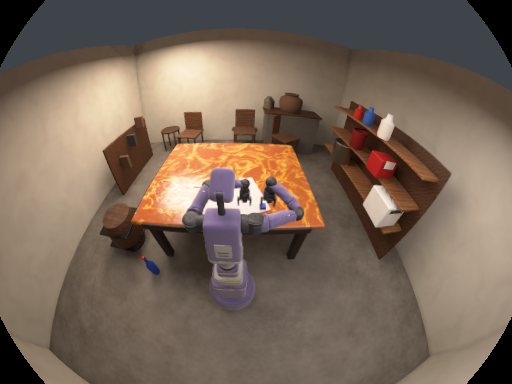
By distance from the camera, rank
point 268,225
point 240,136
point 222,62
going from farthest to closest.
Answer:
point 240,136
point 222,62
point 268,225

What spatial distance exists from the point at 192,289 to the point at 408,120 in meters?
3.439

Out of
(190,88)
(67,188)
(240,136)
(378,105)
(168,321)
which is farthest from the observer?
(240,136)

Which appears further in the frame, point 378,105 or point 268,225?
point 378,105

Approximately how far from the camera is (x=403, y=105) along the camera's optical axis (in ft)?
5.305

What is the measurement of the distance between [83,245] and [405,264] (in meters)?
4.666

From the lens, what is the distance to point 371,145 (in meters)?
2.000

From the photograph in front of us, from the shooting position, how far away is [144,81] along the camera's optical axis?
2743 mm

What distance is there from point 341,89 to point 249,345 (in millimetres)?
4717

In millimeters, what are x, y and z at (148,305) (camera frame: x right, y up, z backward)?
(-1097, -1158, -1239)

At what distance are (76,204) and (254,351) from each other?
2.974 m

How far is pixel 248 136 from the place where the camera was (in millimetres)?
3950

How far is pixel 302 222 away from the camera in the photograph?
1288 mm

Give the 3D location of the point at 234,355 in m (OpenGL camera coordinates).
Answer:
(-0.189, -1.436, -1.013)

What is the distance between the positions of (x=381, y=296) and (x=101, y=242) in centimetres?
370.6

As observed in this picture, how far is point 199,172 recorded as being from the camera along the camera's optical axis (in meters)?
1.689

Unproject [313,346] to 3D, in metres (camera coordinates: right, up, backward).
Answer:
(0.536, -1.439, -1.075)

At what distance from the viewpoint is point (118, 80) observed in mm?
2066

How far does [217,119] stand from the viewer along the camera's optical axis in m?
3.611

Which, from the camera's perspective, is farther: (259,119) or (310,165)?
(259,119)

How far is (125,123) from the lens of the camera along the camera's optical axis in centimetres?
266.8

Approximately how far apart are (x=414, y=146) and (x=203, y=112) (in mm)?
3871

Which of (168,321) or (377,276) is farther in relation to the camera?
(377,276)
